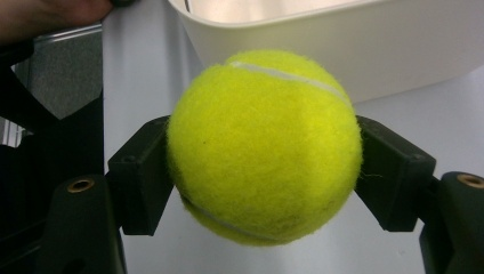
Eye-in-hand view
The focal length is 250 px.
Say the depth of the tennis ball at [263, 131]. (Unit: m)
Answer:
0.069 meters.
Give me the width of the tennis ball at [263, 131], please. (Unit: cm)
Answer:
6.2 centimeters.
